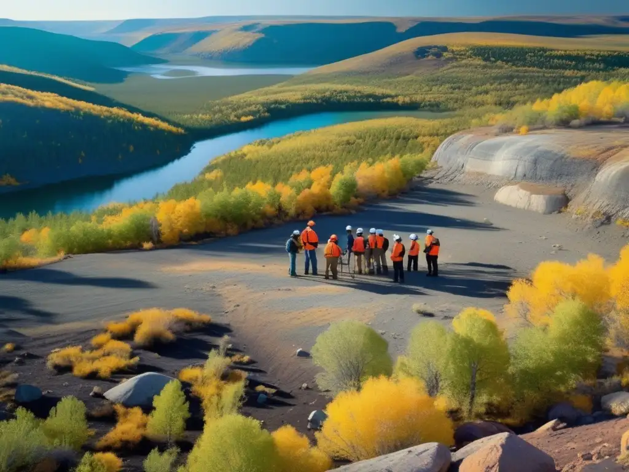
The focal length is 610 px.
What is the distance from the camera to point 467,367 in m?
10.3

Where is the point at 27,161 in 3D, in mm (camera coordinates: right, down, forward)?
(-25574, -6661, 54250)

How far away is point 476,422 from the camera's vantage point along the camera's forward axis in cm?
949

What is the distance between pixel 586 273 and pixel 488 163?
20780mm

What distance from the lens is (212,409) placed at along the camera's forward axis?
33.1 feet

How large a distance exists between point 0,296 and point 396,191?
21872 millimetres

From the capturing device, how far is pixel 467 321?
10570 mm

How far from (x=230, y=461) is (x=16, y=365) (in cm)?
704

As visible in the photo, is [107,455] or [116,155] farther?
[116,155]

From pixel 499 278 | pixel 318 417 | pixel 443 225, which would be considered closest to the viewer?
pixel 318 417

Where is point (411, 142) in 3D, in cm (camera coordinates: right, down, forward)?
(784, -755, 4897)

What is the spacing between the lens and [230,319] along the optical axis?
15516 millimetres

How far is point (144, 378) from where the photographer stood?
11180mm

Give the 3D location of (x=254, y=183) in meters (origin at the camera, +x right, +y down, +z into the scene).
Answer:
(-4.06, -3.56, 41.16)

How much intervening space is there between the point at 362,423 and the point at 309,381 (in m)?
4.08

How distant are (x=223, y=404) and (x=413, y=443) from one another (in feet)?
12.0

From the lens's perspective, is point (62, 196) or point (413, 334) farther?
point (62, 196)

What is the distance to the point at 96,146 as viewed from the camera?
61.2 metres

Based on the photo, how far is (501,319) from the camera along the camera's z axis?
14.1 meters

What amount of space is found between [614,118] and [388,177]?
1392 cm

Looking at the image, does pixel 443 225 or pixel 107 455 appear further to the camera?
pixel 443 225

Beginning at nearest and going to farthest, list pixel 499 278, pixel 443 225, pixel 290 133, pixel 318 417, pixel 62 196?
pixel 318 417 → pixel 499 278 → pixel 443 225 → pixel 62 196 → pixel 290 133

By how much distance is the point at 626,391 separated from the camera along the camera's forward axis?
1019 centimetres
